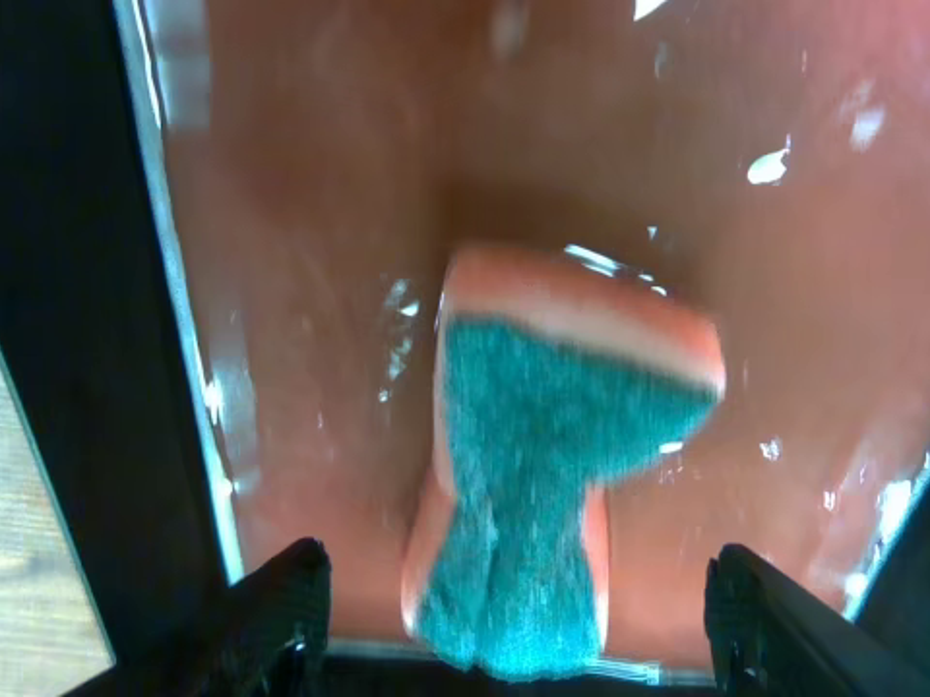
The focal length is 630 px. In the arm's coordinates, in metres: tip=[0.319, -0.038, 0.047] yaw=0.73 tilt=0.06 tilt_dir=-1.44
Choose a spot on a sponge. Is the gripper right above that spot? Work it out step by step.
Sponge: pixel (582, 374)
Where the gripper would land: (522, 460)
Gap right in the picture ~ 0.010 m
Gap up in the picture ~ 0.019 m
Picture right, in the arm's axes = (cos(yaw), sin(yaw)) = (cos(0.73), sin(0.73)) = (0.745, 0.667)
Picture up, in the arm's axes = (-sin(yaw), cos(yaw)) = (-0.667, 0.745)
Move = gap right * picture right + gap up * picture up = 0.010 * (0.745, 0.667) + 0.019 * (-0.667, 0.745) = (-0.005, 0.021) m
New position = tip + move = (0.319, -0.038) + (-0.005, 0.021) = (0.314, -0.017) m
Distance to move = sqrt((-0.005)**2 + 0.021**2) = 0.022 m
Lined up (within 0.02 m)? 0.022 >= 0.02, so no
